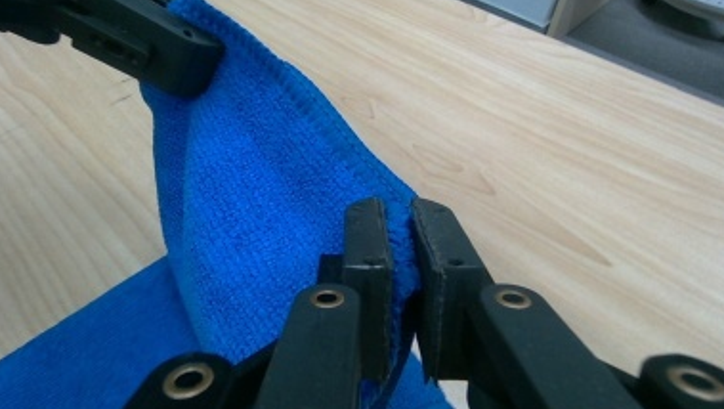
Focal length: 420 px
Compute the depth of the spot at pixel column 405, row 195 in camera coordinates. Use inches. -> Around 4.0 in.
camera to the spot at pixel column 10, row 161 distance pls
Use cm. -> 26.4 cm from the camera.
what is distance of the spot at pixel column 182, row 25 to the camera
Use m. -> Roughly 0.124 m.
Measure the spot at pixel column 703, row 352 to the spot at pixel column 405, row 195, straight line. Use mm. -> Around 187 mm.
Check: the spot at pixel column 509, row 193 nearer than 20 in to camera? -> yes
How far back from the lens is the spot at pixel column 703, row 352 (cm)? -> Estimated at 19.2 cm.
